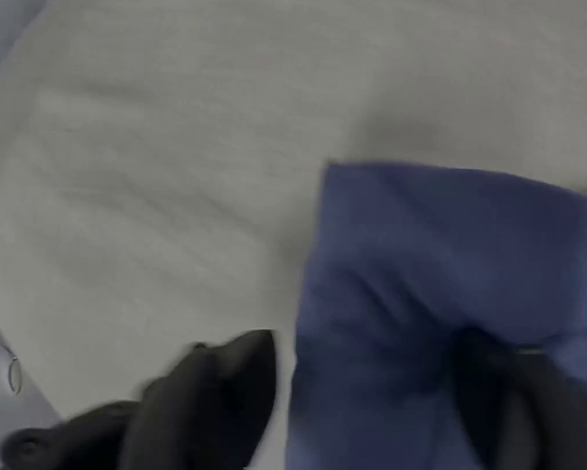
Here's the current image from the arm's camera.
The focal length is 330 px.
What's the distance to the spot at pixel (255, 277) from the camera position? Use centimeters.
17.8
Give me the depth of the spot at pixel (386, 69). Use centimeters.
18.2
camera to the spot at pixel (430, 7) distance pls
Use centimeters.
18.3
